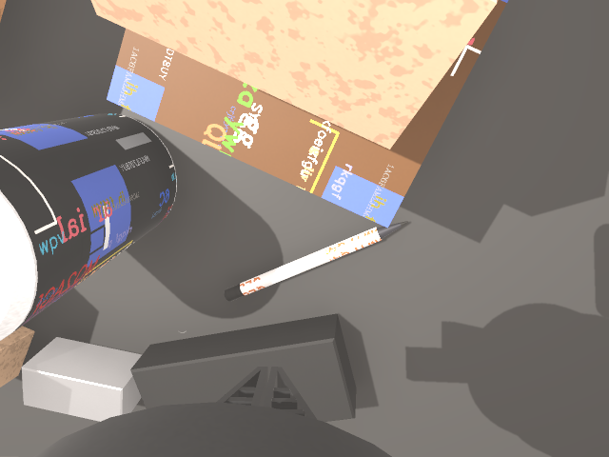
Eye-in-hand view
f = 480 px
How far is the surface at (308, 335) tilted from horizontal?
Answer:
90 deg
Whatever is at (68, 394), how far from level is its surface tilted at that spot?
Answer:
0 deg
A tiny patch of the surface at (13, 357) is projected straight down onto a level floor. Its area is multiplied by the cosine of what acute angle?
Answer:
90 deg
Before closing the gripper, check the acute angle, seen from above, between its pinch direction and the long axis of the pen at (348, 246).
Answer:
27 deg
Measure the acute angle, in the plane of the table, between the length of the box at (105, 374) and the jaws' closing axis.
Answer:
8 deg
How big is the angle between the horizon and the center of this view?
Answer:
70 deg
